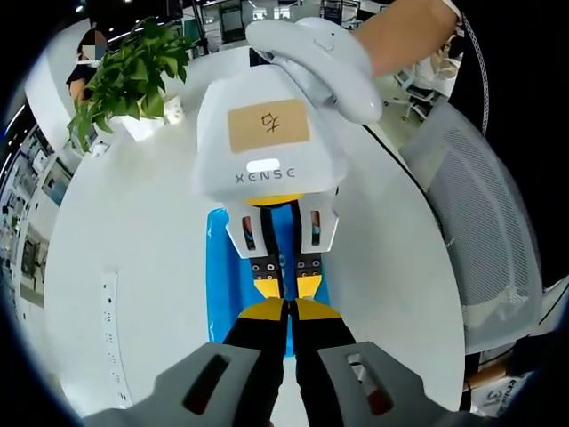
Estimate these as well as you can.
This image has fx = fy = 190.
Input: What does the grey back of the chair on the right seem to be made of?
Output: It seems to be made of a woven mesh fabric.
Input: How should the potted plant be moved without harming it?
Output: Lift it by its pot and keep it upright, rather than pulling on the leaves.
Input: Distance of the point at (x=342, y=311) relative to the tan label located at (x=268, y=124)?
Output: 21.8 centimeters
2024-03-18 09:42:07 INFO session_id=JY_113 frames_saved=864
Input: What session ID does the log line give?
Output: JY_113
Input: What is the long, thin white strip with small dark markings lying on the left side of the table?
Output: It looks like a ruler or measuring tape
